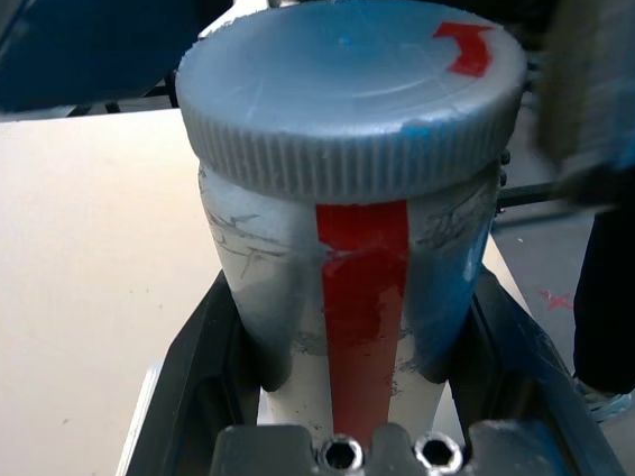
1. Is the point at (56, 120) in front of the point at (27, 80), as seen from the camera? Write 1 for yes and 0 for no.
0
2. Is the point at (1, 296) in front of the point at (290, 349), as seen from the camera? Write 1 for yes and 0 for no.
0
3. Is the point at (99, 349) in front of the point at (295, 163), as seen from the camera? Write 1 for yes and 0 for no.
0
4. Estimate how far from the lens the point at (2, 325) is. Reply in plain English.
The point at (2, 325) lies at roughly 311 millimetres from the camera.
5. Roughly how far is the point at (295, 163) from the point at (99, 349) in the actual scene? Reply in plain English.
The actual distance between the point at (295, 163) and the point at (99, 349) is close to 283 millimetres.
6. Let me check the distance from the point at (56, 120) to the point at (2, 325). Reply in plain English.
Measured point to point, the point at (56, 120) and the point at (2, 325) are 413 millimetres apart.
